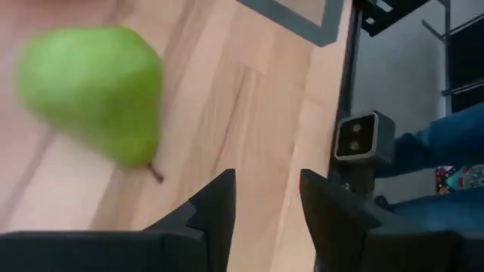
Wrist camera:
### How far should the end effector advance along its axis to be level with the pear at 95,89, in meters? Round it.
0.03 m

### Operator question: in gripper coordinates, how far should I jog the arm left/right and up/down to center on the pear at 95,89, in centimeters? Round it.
8 cm to the left / 4 cm up

